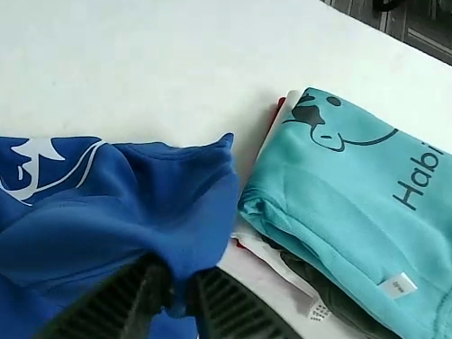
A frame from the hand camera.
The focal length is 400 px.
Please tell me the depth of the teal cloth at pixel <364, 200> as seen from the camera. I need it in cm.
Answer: About 25.5 centimetres
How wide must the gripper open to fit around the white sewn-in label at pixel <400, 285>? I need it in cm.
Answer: About 1.5 centimetres
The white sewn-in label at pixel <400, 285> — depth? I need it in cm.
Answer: About 23.3 centimetres
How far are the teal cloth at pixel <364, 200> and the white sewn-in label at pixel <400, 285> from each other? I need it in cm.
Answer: About 5.5 centimetres
